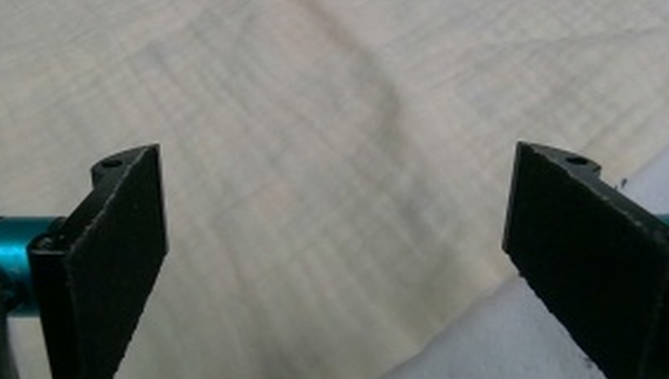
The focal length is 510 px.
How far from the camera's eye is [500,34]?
193 millimetres

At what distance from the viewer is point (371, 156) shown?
166mm

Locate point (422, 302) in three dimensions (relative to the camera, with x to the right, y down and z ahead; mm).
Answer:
(23, 30, 141)

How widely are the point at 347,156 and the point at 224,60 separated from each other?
0.065 metres

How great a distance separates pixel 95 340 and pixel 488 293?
103 millimetres

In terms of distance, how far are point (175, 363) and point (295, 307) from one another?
1.36 inches

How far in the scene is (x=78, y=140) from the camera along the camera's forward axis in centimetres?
17.2

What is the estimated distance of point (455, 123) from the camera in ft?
0.563

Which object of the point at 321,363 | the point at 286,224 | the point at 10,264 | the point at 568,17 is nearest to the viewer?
the point at 10,264

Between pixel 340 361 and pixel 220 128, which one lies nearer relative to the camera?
pixel 340 361

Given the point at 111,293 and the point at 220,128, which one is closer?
the point at 111,293

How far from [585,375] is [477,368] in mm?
25

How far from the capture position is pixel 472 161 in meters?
0.164

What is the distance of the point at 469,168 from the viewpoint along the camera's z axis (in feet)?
0.533

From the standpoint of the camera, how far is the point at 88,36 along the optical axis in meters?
0.200

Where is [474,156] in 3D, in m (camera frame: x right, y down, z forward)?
(0.043, -0.011, 0.165)

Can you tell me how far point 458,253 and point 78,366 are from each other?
107mm

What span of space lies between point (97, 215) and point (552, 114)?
0.486ft

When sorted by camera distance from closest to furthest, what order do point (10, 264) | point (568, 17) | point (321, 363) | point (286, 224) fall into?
1. point (10, 264)
2. point (321, 363)
3. point (286, 224)
4. point (568, 17)

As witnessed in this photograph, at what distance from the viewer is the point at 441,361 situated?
0.437 ft

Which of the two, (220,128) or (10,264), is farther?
(220,128)

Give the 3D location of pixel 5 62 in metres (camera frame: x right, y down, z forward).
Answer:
(-0.135, -0.052, 0.194)

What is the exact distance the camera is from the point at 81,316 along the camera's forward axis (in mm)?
66
